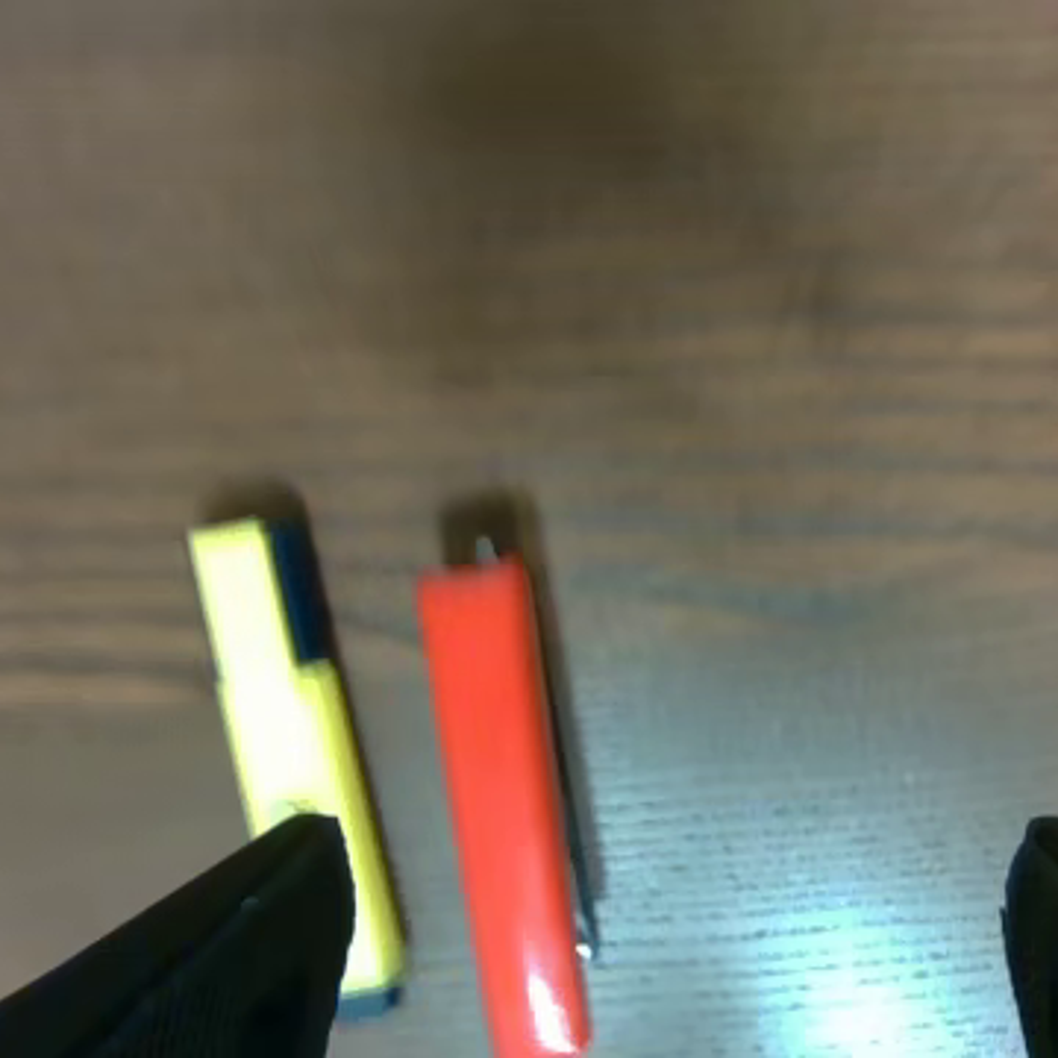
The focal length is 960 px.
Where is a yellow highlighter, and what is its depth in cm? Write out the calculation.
Position in the image: (257, 568)
Endpoints: (238, 783), (355, 755)
Size in pixels = sqrt((355 - 238)**2 + (783 - 755)**2) = 120 px
Physical size ~ 2.5 cm
Distance = focal length * physical size / size in pixels = 960 * 2.5 / 120 = 20.0 cm
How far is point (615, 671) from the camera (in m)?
0.23
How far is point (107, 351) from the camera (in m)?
0.22
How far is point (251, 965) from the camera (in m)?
0.07
